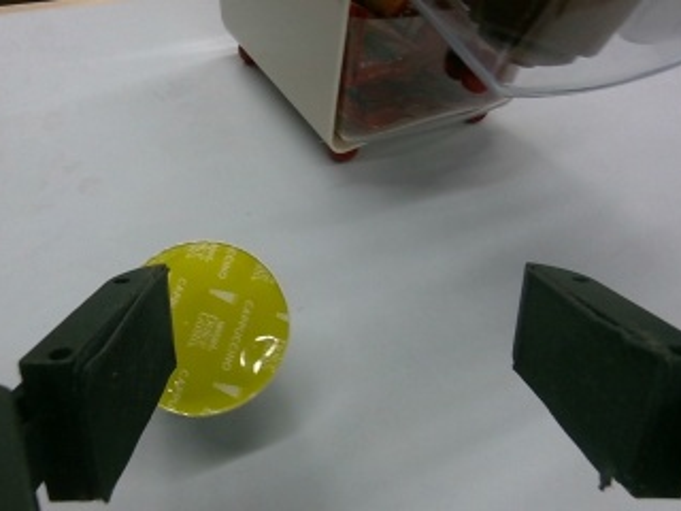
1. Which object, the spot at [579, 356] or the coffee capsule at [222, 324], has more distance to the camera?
The coffee capsule at [222, 324].
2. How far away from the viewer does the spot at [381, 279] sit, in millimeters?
201 millimeters.
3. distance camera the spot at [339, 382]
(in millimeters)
168 millimeters.
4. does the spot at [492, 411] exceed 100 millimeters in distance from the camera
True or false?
True.
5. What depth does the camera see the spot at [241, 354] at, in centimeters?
14 centimeters.
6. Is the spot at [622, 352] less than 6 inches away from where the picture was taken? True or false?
True.
